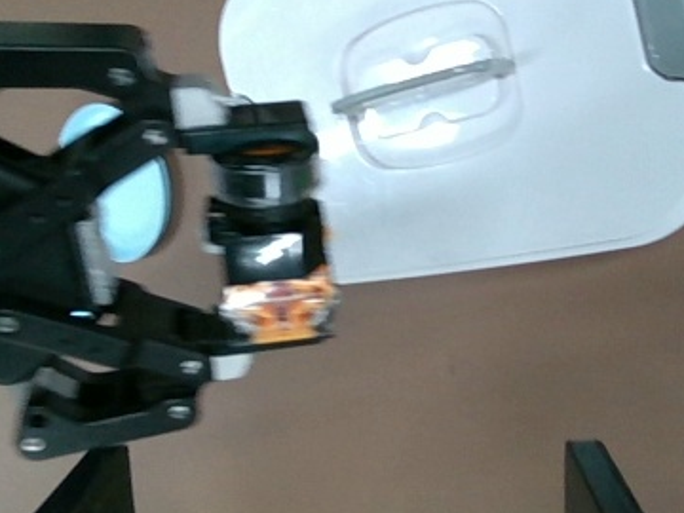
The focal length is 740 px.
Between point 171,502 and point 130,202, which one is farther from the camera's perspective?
point 171,502

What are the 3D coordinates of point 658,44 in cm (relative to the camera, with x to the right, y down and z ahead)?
(16.9, -11.3, 37.3)

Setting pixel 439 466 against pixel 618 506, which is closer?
pixel 618 506

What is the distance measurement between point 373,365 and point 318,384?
0.078m

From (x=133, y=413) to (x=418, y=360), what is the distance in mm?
449

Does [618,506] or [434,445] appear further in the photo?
[434,445]

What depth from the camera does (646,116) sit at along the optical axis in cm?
39.0

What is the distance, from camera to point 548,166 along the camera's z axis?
0.432 metres

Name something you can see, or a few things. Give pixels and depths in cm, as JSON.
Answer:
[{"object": "switch", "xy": [265, 196], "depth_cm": 25.9}]

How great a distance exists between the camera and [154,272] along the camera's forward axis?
897mm

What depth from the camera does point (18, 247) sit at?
245 mm

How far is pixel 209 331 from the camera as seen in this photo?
0.915 ft

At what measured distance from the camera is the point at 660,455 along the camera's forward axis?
1.951 feet

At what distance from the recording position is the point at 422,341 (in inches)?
27.47

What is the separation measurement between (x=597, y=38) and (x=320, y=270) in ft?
0.766

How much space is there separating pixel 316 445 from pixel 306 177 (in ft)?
1.961

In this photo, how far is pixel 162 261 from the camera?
88.3 centimetres

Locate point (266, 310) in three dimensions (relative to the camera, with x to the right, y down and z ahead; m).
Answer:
(-0.027, 0.019, 0.272)
